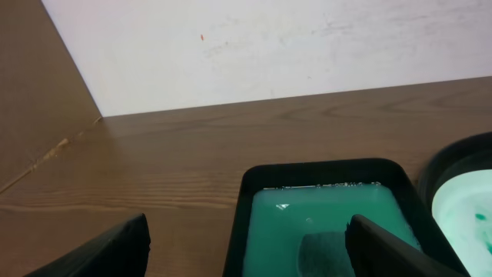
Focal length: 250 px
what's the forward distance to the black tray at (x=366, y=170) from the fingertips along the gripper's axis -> 19 centimeters
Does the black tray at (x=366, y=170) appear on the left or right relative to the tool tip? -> right
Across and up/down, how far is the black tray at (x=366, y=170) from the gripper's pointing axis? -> right 15 centimeters, then down 10 centimeters
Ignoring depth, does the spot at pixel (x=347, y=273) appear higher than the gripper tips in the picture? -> no
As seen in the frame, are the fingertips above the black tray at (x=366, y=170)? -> no
